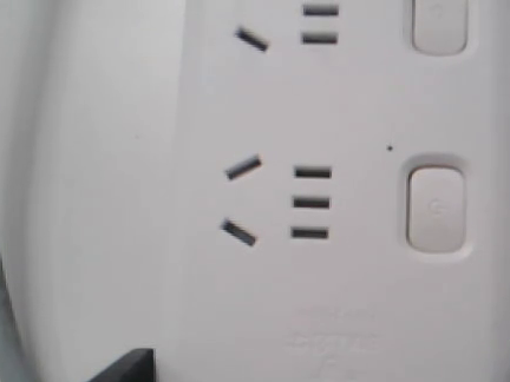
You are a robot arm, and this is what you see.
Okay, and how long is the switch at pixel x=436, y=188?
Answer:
1.7 centimeters or so.
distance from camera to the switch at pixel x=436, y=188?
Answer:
Somewhere near 11.4 centimeters.
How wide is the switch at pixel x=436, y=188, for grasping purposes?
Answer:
1.1 centimeters
